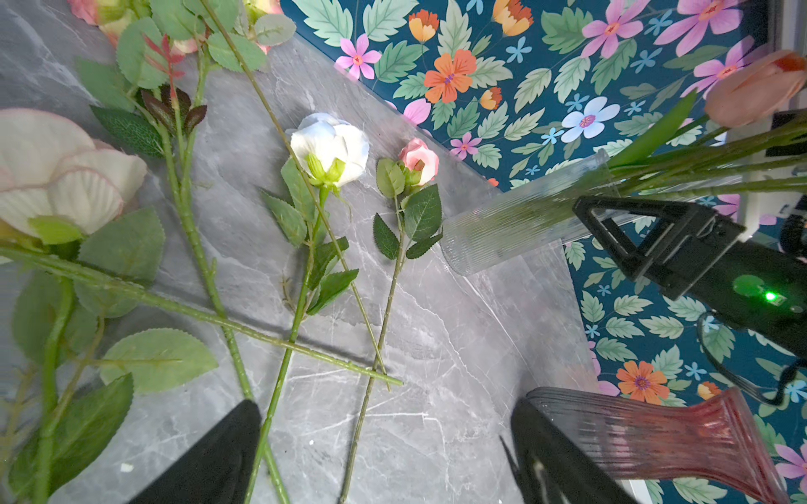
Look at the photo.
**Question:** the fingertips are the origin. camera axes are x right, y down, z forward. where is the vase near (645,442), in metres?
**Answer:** [0.292, 0.151, 0.225]

